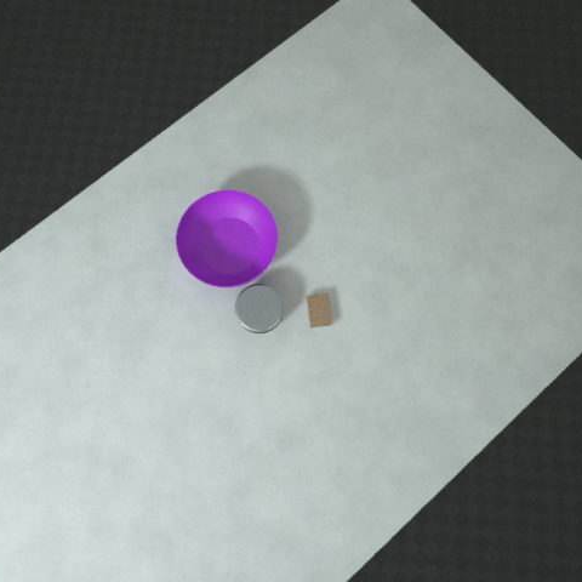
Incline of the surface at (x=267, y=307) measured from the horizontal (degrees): 0 deg
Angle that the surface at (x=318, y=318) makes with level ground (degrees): 0 deg
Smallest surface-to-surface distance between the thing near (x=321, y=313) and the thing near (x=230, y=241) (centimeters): 8.7 cm
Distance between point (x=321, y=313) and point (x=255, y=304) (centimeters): 11.9 cm
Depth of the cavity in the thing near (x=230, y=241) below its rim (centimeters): 4.5 cm
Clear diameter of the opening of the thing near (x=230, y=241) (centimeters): 17.3 cm
